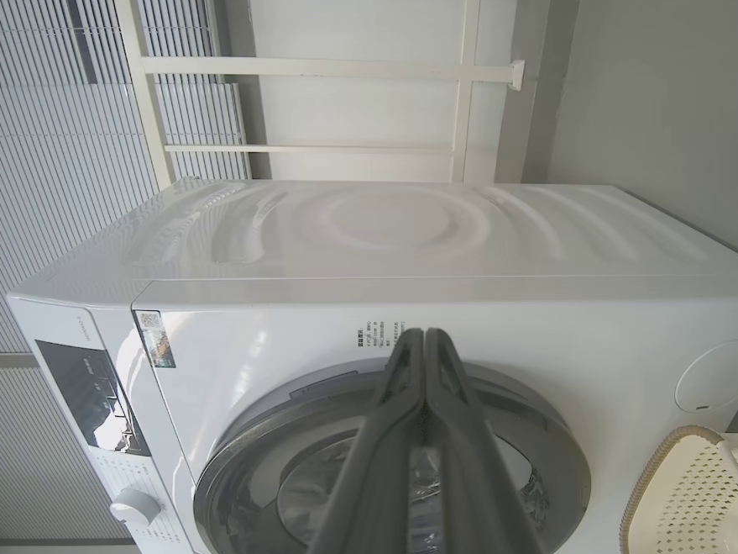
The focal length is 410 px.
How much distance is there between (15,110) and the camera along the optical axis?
3.749ft

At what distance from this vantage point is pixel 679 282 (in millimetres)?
388

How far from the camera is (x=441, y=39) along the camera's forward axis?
1022 mm

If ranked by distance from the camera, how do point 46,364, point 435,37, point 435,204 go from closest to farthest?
point 46,364, point 435,204, point 435,37

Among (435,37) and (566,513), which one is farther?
(435,37)

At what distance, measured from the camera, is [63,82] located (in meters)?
1.116

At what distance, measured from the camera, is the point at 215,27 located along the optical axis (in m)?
1.038

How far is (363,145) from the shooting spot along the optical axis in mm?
1127

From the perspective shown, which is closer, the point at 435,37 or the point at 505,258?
the point at 505,258

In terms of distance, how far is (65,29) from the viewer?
3.482ft

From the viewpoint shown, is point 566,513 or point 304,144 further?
point 304,144

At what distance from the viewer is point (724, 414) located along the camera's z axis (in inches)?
16.94

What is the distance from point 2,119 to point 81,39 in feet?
1.061

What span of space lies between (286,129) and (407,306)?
0.897 meters

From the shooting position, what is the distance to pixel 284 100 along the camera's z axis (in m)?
1.091

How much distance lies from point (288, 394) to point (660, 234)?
49.4 centimetres

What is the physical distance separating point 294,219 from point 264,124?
0.683 meters

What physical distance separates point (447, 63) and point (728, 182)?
28.53 inches

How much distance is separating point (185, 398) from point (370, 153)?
2.854 feet

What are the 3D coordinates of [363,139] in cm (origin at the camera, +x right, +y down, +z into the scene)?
(-1.6, -37.9, 112.5)

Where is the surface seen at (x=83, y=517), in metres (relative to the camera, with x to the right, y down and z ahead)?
(-1.278, 1.077, 1.917)

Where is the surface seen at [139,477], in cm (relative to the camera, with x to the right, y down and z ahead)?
(-26.6, 23.2, 49.8)

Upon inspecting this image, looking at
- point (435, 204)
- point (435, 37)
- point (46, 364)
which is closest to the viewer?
point (46, 364)
